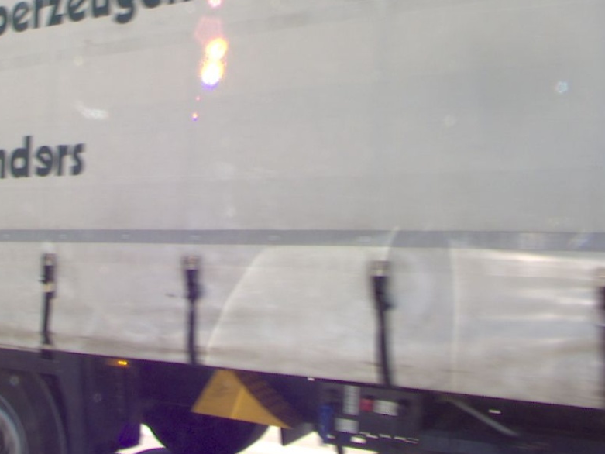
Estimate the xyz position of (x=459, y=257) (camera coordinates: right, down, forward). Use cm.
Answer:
(50, 10, 265)

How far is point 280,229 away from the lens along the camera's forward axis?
2.59 metres

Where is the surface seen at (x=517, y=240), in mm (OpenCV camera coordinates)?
(603, 39, 2346)

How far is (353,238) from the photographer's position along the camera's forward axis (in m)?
2.51

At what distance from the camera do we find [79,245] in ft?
10.1

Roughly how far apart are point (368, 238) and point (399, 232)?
10 cm

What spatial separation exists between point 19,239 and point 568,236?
6.92 ft

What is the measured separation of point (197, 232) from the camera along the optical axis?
2723 mm

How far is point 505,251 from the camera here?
241 cm

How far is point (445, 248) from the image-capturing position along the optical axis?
246 cm

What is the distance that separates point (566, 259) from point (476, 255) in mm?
256

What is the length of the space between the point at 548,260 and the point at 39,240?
1923 mm

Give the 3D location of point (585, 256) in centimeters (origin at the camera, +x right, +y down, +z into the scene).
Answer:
(81, 8, 241)

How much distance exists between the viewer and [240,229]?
267 centimetres

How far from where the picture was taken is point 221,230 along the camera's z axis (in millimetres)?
2692

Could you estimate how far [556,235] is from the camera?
2332 millimetres
